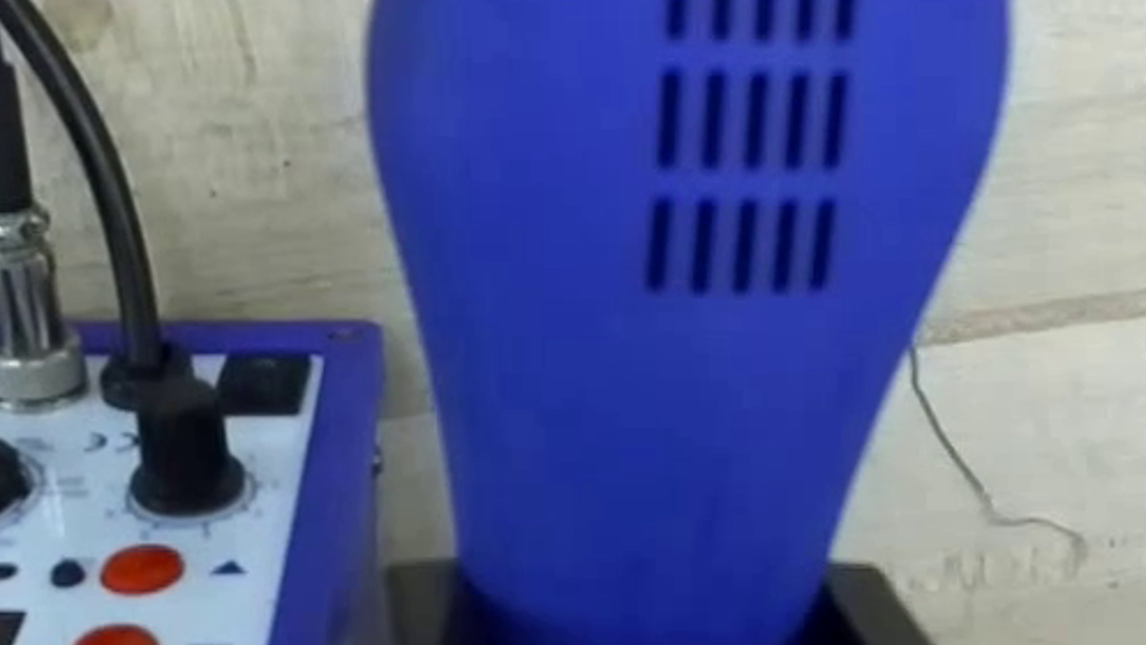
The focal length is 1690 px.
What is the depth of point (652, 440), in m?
0.141
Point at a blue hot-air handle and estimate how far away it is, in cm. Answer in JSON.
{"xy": [687, 65], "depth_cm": 12.6}
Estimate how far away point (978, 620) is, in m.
0.336
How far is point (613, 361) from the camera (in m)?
0.138
